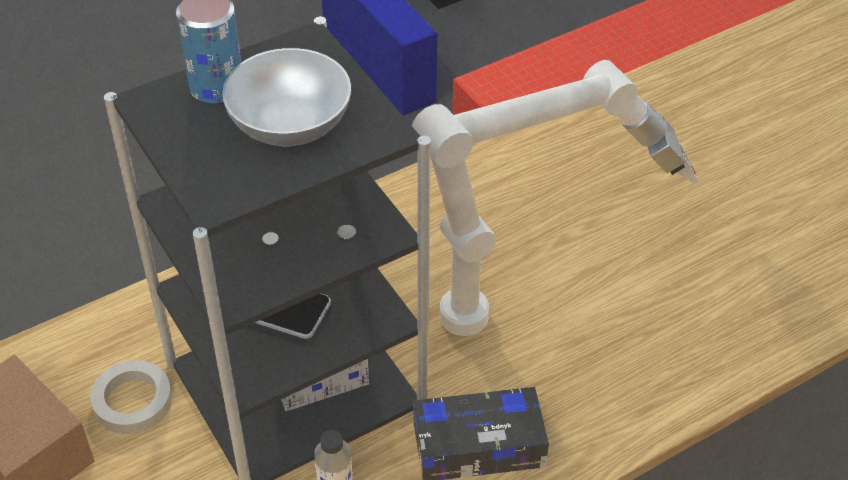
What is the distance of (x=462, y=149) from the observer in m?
1.70

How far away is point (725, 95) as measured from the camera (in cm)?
238.6

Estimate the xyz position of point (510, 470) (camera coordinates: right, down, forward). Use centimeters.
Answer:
(12.2, 32.6, 184.2)

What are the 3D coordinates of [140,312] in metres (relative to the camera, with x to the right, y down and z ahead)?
(-0.443, 0.113, 2.037)

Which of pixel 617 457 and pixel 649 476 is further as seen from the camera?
pixel 649 476

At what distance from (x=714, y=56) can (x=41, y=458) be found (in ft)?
4.68

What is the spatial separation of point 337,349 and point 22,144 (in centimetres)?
198.9

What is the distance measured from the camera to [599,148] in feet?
7.51

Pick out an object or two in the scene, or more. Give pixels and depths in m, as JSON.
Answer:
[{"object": "bottle", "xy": [333, 457], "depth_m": 1.754}, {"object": "can", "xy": [208, 46], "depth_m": 1.491}]

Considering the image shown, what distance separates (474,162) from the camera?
226.5 centimetres

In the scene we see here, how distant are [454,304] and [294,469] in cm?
35.1

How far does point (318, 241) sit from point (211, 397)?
394mm

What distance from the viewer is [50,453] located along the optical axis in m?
1.77

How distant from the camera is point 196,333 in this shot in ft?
5.81

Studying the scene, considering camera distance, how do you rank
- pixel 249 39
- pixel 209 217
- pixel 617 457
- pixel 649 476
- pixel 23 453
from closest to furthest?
pixel 209 217
pixel 23 453
pixel 617 457
pixel 649 476
pixel 249 39

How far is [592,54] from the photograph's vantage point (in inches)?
113.11

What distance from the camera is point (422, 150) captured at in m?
1.52

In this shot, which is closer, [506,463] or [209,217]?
[209,217]
